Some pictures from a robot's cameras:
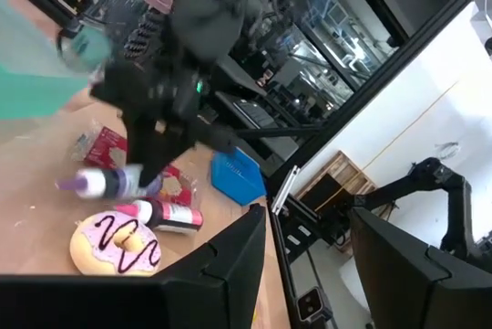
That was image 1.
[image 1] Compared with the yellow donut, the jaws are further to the right in the image.
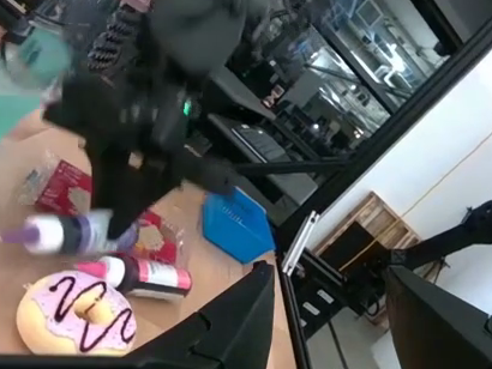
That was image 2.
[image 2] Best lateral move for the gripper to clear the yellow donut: right.
